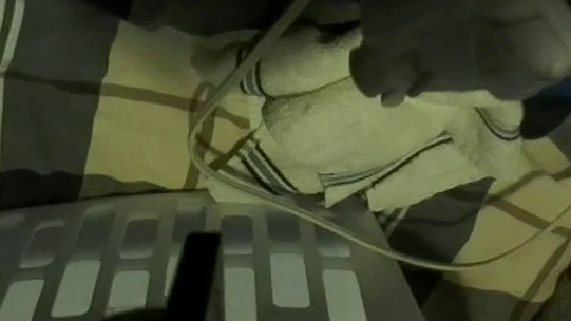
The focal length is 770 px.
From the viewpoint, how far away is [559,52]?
19.9 centimetres

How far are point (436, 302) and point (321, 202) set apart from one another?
0.516 feet

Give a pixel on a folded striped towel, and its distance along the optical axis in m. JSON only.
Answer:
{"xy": [370, 137], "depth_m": 0.472}

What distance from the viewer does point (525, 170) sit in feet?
1.819

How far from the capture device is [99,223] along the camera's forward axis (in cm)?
53.6

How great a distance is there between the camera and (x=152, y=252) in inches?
19.88

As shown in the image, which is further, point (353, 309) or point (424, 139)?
point (424, 139)

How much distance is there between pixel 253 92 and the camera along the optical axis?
473mm

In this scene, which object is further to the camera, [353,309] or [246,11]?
[353,309]

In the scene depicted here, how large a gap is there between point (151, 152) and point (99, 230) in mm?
64

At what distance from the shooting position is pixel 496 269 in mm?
615

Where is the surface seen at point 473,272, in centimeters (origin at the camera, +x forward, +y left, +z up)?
(61.4, -14.9, -8.9)

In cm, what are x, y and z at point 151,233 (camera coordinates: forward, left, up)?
(52.3, 9.0, -5.0)

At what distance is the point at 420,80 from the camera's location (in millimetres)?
261

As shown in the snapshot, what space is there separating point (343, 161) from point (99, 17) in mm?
168

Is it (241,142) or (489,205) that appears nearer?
(241,142)

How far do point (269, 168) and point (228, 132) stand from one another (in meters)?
0.037

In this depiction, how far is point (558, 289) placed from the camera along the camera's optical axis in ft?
2.099
